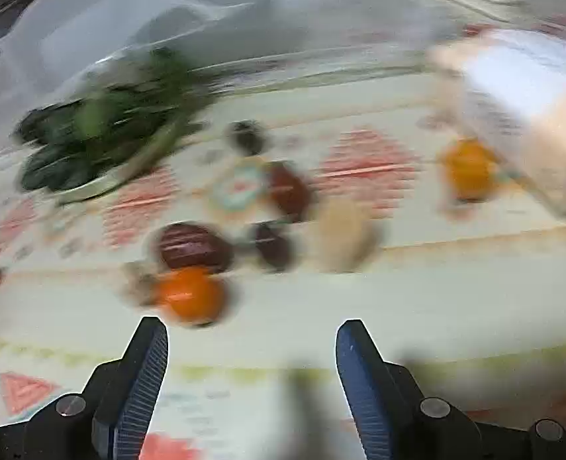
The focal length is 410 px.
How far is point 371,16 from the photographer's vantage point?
1.051 feet

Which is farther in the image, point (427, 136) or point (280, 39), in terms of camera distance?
point (280, 39)

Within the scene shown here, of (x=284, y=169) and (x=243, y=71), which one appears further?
(x=243, y=71)

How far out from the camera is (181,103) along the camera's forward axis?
370 millimetres

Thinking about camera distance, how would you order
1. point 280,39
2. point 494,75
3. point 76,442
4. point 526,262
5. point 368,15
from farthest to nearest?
1. point 280,39
2. point 368,15
3. point 494,75
4. point 526,262
5. point 76,442

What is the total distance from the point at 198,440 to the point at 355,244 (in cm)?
12.6

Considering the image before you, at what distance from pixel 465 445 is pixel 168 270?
20.2 cm

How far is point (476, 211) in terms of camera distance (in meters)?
0.22

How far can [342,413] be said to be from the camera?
0.552 ft

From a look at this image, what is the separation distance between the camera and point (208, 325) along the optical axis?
0.725ft

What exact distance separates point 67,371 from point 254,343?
127 millimetres

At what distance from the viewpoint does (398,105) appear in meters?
0.31

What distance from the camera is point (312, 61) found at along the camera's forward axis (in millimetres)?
363

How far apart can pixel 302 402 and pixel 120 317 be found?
133 millimetres

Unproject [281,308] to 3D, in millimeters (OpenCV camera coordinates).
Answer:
(0, 42, 217)

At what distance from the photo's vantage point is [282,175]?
9.76 inches

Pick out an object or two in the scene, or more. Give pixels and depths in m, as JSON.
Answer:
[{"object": "worktop", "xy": [388, 295], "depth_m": 0.203}, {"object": "white box", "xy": [547, 109], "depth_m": 0.178}, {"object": "orange", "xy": [190, 295], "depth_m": 0.210}, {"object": "dark fruit", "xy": [193, 246], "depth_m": 0.233}]

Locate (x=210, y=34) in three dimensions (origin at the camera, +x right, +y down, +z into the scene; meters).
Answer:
(-0.068, -0.189, 0.358)
